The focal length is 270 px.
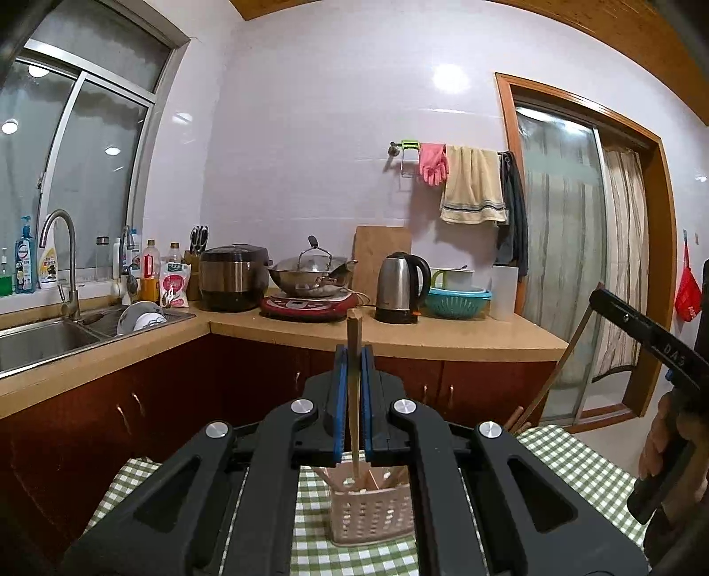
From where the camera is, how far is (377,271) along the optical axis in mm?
1204

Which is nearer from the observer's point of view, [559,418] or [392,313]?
[392,313]

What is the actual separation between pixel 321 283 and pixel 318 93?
1.094m

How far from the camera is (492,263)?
1145 mm

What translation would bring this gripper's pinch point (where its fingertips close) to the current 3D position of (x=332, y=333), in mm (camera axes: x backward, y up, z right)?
(-622, -98, -63)

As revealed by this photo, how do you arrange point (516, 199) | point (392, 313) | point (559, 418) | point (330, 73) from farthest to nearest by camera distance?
point (559, 418), point (330, 73), point (516, 199), point (392, 313)

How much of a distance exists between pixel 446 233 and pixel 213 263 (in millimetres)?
982

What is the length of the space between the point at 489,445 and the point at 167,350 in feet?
2.570

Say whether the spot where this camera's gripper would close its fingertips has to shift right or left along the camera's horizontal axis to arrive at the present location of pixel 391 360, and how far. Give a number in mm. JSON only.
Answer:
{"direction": "right", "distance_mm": 97}

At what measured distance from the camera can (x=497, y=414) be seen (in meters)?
0.660

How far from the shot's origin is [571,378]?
51.40 inches

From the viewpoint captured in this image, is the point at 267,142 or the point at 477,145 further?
the point at 267,142

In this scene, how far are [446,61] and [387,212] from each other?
3.280ft

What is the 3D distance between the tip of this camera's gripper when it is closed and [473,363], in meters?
0.639

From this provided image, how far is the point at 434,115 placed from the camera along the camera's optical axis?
3.700 feet

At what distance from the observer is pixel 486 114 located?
1.074 m

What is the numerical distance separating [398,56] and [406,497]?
1784 mm

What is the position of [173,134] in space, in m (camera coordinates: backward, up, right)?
(-1.060, 0.814, -0.972)

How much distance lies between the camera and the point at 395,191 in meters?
1.204

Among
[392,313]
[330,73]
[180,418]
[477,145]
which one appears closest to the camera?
[180,418]

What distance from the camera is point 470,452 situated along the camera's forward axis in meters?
0.060

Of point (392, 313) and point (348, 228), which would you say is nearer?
point (392, 313)

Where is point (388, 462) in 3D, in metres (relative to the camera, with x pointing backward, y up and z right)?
(-0.063, -0.049, 0.009)

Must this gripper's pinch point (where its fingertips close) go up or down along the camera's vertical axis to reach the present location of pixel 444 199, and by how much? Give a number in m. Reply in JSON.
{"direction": "up", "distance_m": 0.408}

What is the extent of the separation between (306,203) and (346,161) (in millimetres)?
287

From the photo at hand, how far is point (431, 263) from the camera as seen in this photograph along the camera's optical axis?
120.4cm

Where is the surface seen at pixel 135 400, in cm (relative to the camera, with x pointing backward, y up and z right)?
(-46.0, -28.0, -53.6)
